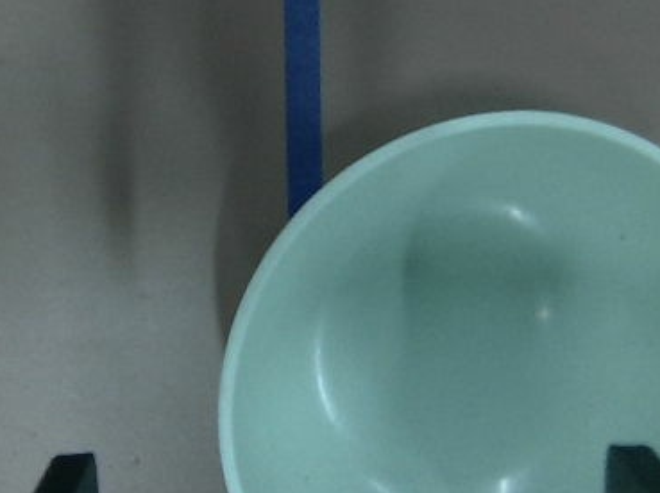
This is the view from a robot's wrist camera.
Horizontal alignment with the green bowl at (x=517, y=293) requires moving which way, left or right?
right
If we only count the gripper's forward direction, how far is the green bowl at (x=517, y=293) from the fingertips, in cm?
6.5
